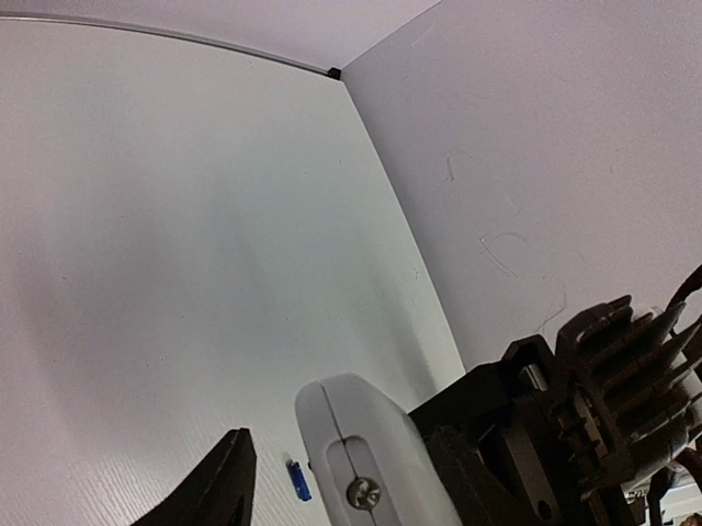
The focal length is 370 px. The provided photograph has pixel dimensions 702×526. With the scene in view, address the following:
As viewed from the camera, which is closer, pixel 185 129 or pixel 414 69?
pixel 185 129

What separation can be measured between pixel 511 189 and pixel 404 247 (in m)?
0.220

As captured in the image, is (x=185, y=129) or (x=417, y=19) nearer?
(x=185, y=129)

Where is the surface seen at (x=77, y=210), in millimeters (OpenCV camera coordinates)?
(-224, -40, 262)

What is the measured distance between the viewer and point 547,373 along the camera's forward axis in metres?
0.123

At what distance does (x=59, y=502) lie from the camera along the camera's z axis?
171mm

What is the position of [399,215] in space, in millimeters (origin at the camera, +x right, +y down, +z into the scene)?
(109, -78, 681)

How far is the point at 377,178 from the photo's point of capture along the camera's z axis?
66.9 cm

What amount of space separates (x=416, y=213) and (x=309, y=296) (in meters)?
0.350

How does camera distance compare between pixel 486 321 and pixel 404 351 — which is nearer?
pixel 404 351

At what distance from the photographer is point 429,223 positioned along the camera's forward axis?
2.298 feet

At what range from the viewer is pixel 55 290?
230 millimetres

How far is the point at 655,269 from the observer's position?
1.559 feet

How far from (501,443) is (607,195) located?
57.6cm

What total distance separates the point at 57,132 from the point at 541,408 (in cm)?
40.3

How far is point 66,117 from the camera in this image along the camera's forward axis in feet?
0.894

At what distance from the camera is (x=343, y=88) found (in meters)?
0.714
